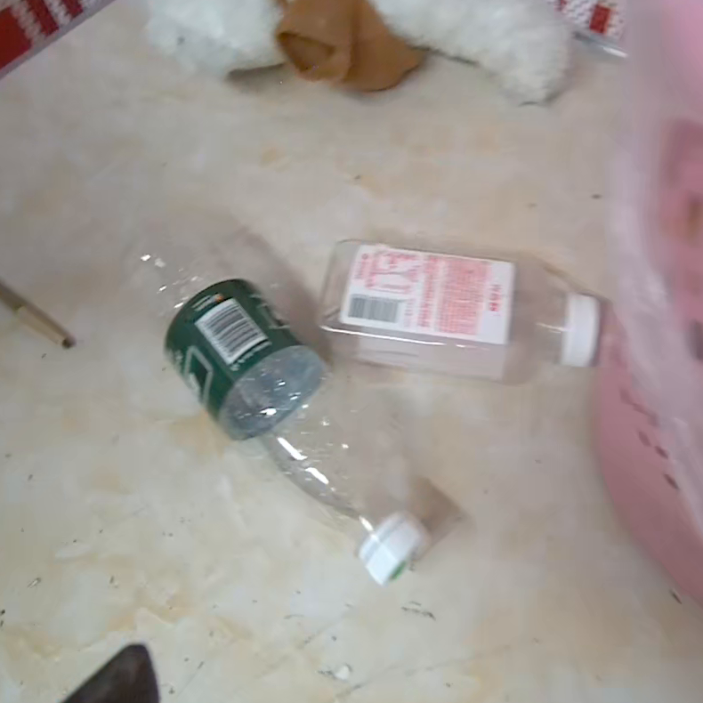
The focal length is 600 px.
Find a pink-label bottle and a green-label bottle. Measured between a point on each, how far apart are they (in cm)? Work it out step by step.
Pink-label bottle: at (438, 310), depth ~ 33.1 cm
Green-label bottle: at (238, 349), depth ~ 30.1 cm
Gap in the image plane ~ 10.3 cm
Depth gap = 33.1 - 30.1 = 3.0 cm
Straight-line distance = sqrt(gap in the image plane**2 + depth gap**2) = sqrt(10.3**2 + 3.0**2) = 10.7 cm
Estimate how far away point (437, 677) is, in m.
0.288
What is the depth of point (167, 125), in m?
0.466
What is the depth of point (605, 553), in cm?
31.5
